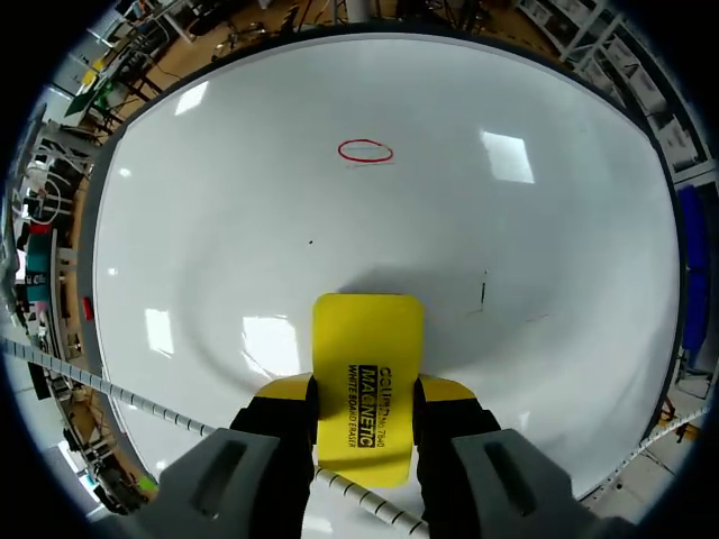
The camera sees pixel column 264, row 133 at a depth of 14.1 cm.
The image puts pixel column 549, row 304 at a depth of 12.5 cm.
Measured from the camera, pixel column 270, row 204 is 13.9 cm away.
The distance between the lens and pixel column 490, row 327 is 12.8 cm.
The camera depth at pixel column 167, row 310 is 14.4 cm.
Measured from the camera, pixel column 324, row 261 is 13.5 cm away.
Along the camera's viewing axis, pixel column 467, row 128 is 13.0 cm out.
